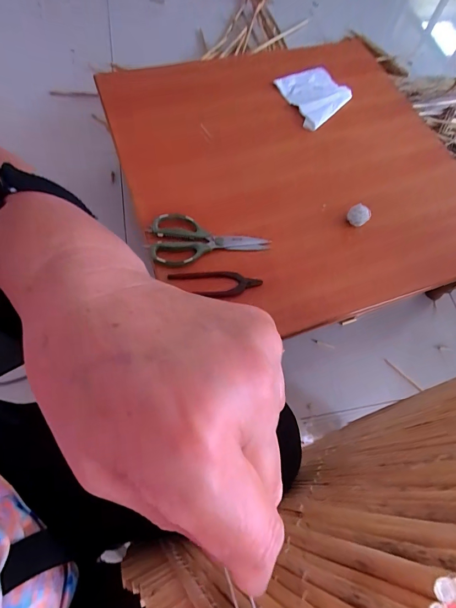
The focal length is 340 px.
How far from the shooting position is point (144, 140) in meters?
0.722

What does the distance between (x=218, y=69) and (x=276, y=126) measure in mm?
160

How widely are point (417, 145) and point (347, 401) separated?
0.568m

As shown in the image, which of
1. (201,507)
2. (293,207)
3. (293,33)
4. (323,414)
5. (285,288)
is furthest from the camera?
(293,33)

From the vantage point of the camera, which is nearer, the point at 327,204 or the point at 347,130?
the point at 327,204

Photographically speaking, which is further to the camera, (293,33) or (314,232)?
(293,33)

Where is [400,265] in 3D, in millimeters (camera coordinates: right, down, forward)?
(307, -68, 607)

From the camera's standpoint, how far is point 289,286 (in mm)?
566

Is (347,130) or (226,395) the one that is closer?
(226,395)

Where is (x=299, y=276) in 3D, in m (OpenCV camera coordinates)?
(0.121, -0.047, 0.577)

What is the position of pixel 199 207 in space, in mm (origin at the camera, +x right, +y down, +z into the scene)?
(-64, -216, 766)

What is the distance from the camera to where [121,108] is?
661 mm

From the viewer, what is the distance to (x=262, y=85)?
0.736 meters

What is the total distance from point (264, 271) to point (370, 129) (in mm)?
414

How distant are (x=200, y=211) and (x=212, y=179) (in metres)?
0.085

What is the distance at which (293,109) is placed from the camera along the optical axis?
0.758m

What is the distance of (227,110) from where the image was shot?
705 millimetres

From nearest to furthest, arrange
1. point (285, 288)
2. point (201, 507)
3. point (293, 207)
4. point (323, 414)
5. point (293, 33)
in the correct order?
point (201, 507), point (285, 288), point (293, 207), point (323, 414), point (293, 33)

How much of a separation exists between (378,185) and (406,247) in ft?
0.463

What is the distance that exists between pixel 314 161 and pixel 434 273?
0.315 meters

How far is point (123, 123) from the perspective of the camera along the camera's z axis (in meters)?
0.681

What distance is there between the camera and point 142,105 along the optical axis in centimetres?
66.7

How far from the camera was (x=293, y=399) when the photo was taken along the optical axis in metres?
0.720
